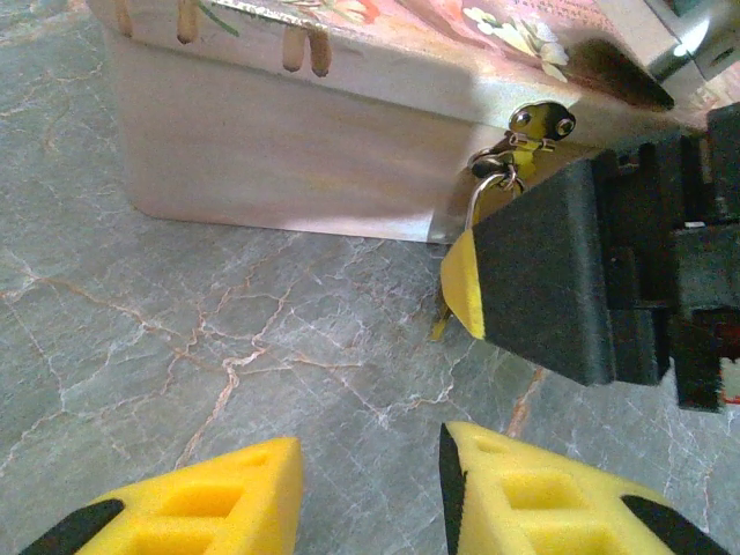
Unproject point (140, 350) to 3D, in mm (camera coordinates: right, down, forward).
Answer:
(-69, 22, 139)

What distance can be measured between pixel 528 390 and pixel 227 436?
11.6 cm

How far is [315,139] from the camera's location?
13.5 cm

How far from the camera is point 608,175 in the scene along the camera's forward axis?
107 mm

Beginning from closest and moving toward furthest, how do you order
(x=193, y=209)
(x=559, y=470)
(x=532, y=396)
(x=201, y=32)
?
1. (x=559, y=470)
2. (x=201, y=32)
3. (x=193, y=209)
4. (x=532, y=396)

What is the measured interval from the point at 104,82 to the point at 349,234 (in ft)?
0.387

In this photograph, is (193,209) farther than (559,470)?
Yes

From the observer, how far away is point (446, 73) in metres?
0.118

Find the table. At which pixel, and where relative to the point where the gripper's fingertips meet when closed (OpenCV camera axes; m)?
[174, 348], offset (-0.061, -0.013, 0.050)

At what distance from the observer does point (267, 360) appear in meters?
0.151

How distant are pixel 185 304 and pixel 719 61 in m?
0.173

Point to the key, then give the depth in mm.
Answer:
[439, 326], 180 mm

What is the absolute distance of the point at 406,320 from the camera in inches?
6.96

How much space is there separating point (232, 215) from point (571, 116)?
0.116 meters

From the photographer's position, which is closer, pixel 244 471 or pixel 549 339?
pixel 244 471

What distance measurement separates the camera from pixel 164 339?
14.3 cm

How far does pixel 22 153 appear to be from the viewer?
0.157 metres

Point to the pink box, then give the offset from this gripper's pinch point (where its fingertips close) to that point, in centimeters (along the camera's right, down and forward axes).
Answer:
[289,150], offset (-2.4, -7.4, 4.5)

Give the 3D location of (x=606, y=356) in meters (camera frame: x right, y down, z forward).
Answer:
(0.060, 0.019, 0.112)

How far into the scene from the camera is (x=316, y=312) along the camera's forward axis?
16.6cm
